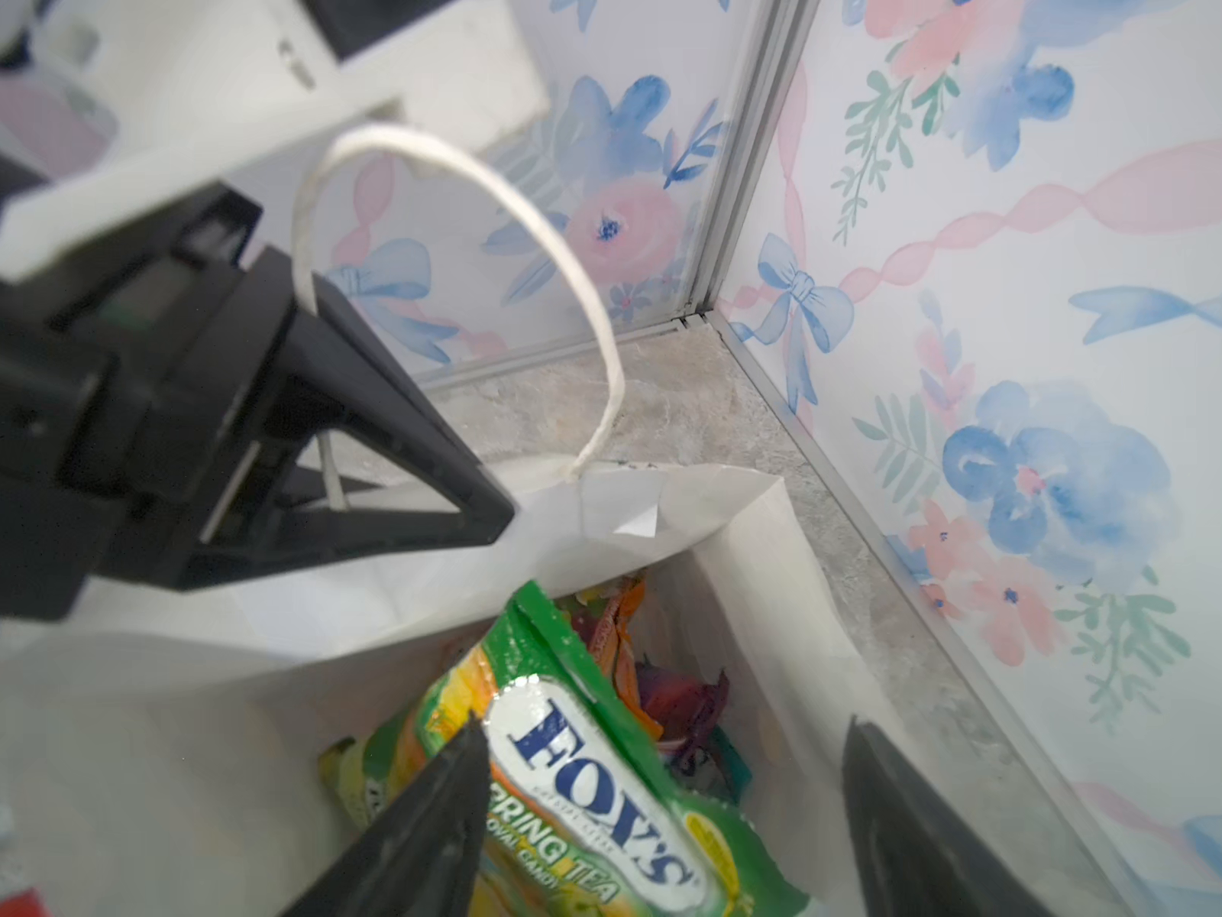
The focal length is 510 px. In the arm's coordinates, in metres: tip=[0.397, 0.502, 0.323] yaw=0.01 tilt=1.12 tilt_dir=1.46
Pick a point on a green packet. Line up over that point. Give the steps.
Green packet: pixel (602, 842)
Spot straight below the gripper: (600, 799)
Error right in the picture: about 0.003 m
Error up in the picture: about -0.010 m
Picture right, in the arm's axes = (cos(yaw), sin(yaw)) = (cos(0.01), sin(0.01)) = (1.000, 0.010)
Picture up, in the arm's axes = (-sin(yaw), cos(yaw)) = (-0.010, 1.000)
Move = error right * picture right + error up * picture up = 0.003 * (1.000, 0.010) + (-0.010) * (-0.010, 1.000) = (0.003, -0.010) m
New position = tip + move = (0.397, 0.502) + (0.003, -0.010) = (0.400, 0.492) m
Distance to move = sqrt(0.003^2 + (-0.010)^2) = 0.010 m
Lined up before the move (within 0.02 m)? 0.010 < 0.02, so yes
